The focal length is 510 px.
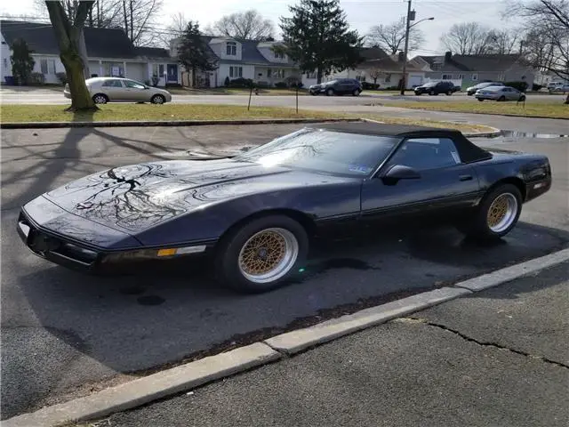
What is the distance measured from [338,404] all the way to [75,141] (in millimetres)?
10226

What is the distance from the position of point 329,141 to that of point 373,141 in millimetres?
452

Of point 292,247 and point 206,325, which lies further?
point 292,247

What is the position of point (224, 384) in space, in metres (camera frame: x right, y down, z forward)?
(-0.31, 0.89, 2.66)

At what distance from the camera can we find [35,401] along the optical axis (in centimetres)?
245

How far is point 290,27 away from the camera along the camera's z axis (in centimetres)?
6262

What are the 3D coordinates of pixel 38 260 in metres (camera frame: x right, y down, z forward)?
(-2.06, 0.39, 4.26)

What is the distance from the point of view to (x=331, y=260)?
469 centimetres

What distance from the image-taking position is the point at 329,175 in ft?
14.3

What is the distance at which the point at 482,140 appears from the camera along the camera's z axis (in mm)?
15719

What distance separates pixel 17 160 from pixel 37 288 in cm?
587

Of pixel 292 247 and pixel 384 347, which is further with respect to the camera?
pixel 292 247

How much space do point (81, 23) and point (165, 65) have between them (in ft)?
124

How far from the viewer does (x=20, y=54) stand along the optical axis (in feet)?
138

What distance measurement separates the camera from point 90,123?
44.8 ft

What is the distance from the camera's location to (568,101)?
3747 cm

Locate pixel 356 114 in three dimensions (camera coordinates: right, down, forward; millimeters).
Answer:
(3184, -4356, 22344)

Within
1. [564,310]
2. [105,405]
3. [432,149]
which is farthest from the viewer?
[432,149]

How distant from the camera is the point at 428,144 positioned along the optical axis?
5062 millimetres

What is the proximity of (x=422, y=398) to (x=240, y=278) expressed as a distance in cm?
159

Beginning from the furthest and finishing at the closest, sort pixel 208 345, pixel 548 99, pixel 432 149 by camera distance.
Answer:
pixel 548 99, pixel 432 149, pixel 208 345

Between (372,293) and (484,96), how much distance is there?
45626mm

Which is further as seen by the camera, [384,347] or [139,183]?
[139,183]
